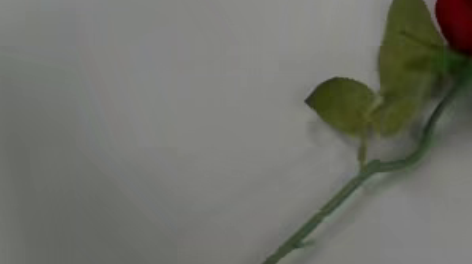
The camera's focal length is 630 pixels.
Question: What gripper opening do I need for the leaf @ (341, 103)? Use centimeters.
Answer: roughly 3.6 centimeters

